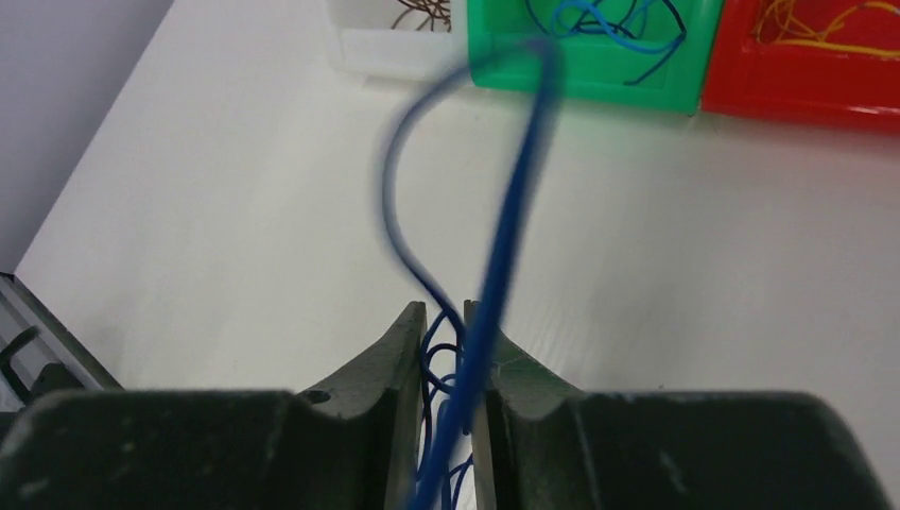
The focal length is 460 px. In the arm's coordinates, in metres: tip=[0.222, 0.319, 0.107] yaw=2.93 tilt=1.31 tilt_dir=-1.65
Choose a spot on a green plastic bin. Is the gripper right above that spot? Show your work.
Green plastic bin: at (601, 64)
Going straight down, the gripper lands at: (529, 355)
Gap right in the image: about 0.057 m
Gap up in the image: about 0.126 m
Image right, in the arm's axes = (cos(yaw), sin(yaw)) = (cos(2.93), sin(2.93)) = (-0.978, 0.210)
Image up, in the arm's axes = (-sin(yaw), cos(yaw)) = (-0.210, -0.978)
Move = gap right * image right + gap up * image up = 0.057 * (-0.978, 0.210) + 0.126 * (-0.210, -0.978) = (-0.082, -0.111) m
New position = tip + move = (0.222, 0.319) + (-0.082, -0.111) = (0.140, 0.208) m
Distance to move = sqrt((-0.082)^2 + (-0.111)^2) = 0.138 m
Lined up (within 0.02 m)? 0.138 >= 0.02, so no
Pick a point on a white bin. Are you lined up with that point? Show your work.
White bin: at (376, 50)
Going straight down, the gripper lands at: (529, 355)
Gap right in the image: about -0.076 m
Gap up in the image: about 0.194 m
Image right, in the arm's axes = (cos(yaw), sin(yaw)) = (cos(2.93), sin(2.93)) = (-0.978, 0.210)
Image up, in the arm's axes = (-sin(yaw), cos(yaw)) = (-0.210, -0.978)
Move = gap right * image right + gap up * image up = -0.076 * (-0.978, 0.210) + 0.194 * (-0.210, -0.978) = (0.034, -0.206) m
New position = tip + move = (0.222, 0.319) + (0.034, -0.206) = (0.256, 0.113) m
Distance to move = sqrt(0.034^2 + (-0.206)^2) = 0.209 m
Lined up (within 0.02 m)? 0.209 >= 0.02, so no
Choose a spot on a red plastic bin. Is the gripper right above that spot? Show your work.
Red plastic bin: at (779, 82)
Going straight down, the gripper lands at: (529, 355)
Gap right in the image: about 0.121 m
Gap up in the image: about 0.090 m
Image right, in the arm's axes = (cos(yaw), sin(yaw)) = (cos(2.93), sin(2.93)) = (-0.978, 0.210)
Image up, in the arm's axes = (-sin(yaw), cos(yaw)) = (-0.210, -0.978)
Move = gap right * image right + gap up * image up = 0.121 * (-0.978, 0.210) + 0.090 * (-0.210, -0.978) = (-0.137, -0.063) m
New position = tip + move = (0.222, 0.319) + (-0.137, -0.063) = (0.085, 0.256) m
Distance to move = sqrt((-0.137)^2 + (-0.063)^2) = 0.151 m
Lined up (within 0.02 m)? 0.151 >= 0.02, so no
